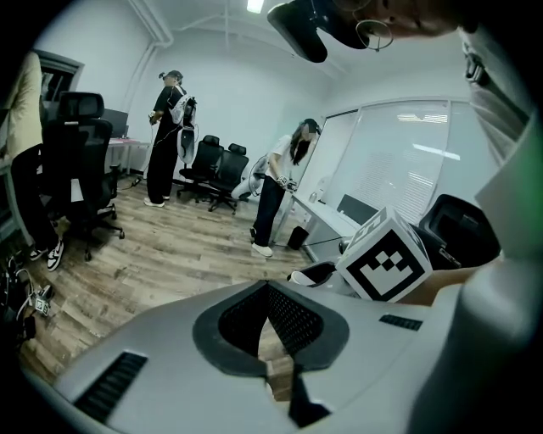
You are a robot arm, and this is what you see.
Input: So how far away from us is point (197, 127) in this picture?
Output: Point (197, 127) sits about 6.4 ft away.
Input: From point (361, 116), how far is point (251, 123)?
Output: ~6.3 ft
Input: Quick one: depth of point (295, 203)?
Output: Depth: 10.0 ft.
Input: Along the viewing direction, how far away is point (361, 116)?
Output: Looks like 4.5 ft.
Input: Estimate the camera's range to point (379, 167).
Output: It's about 3.7 ft away.
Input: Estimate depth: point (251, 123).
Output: Looks like 7.1 ft.
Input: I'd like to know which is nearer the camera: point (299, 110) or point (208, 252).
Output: Point (208, 252) is the nearer one.
